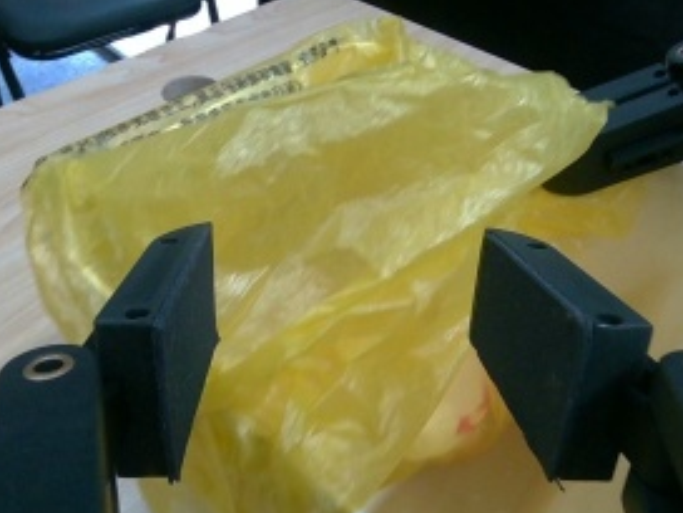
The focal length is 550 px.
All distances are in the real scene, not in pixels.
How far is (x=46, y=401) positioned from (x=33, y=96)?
447 mm

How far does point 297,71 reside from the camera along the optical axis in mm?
203

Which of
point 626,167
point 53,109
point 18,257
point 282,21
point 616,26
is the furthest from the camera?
point 616,26

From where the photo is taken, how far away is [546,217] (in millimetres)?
186

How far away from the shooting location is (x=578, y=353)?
0.074m

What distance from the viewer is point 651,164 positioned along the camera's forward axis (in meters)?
0.165

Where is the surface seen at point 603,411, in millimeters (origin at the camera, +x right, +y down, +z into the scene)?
(35, 21, 77)

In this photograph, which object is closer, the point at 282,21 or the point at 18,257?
the point at 18,257

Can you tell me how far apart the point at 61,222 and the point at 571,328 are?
0.370 ft

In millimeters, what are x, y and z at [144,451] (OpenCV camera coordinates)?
(-28, 28, 75)

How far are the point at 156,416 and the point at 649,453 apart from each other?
2.52 inches

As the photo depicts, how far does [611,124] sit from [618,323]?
0.355 ft

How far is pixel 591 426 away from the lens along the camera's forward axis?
0.077 m

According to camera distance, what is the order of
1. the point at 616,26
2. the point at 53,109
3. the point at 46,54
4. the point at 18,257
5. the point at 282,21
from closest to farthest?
the point at 18,257 < the point at 53,109 < the point at 282,21 < the point at 46,54 < the point at 616,26

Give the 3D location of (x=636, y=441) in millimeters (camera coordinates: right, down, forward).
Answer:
(38, 24, 74)

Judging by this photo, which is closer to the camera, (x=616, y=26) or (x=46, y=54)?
(x=46, y=54)

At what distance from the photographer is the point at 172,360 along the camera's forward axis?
2.98 inches

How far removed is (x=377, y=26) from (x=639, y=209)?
4.59 inches

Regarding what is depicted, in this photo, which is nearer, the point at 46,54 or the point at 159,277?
the point at 159,277

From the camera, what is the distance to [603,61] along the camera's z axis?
47.36 inches

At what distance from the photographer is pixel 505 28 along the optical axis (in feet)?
4.297

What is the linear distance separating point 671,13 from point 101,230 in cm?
125.4

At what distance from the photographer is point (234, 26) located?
533mm
